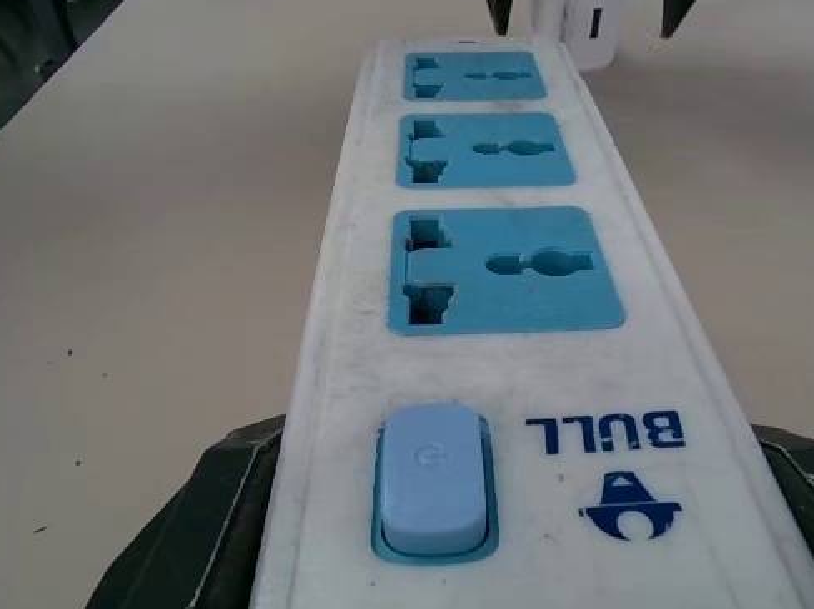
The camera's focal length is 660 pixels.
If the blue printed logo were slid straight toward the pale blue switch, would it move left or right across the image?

left

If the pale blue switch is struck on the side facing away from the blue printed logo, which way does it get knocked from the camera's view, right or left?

right

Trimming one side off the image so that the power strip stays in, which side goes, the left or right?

left

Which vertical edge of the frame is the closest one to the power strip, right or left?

right

